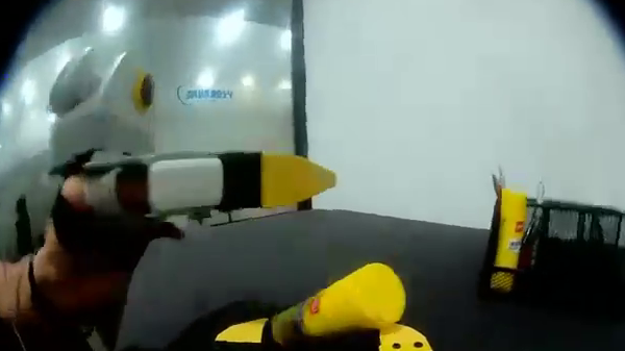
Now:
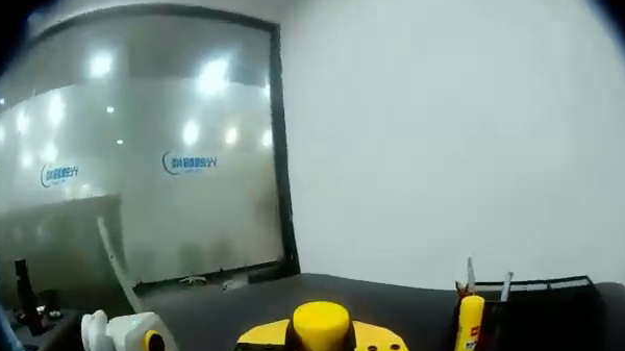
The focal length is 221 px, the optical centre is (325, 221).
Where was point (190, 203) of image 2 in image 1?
[202, 133]
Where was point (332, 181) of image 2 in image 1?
[352, 113]
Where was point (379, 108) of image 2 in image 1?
[403, 44]
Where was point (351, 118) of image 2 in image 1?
[374, 53]
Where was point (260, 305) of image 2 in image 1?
[268, 230]
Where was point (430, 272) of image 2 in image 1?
[451, 207]
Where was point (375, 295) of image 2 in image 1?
[392, 225]
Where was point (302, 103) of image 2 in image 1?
[323, 42]
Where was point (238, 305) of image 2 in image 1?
[244, 231]
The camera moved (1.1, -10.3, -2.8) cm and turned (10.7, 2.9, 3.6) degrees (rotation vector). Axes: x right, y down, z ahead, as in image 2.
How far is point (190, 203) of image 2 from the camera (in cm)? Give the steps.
Match in image 1: (202, 133)
Lens distortion: too large to triangulate
Estimated depth ≈ 75.3 cm
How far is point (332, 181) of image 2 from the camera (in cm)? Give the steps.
Match in image 1: (352, 113)
Lens distortion: too large to triangulate
Estimated depth ≈ 81.2 cm
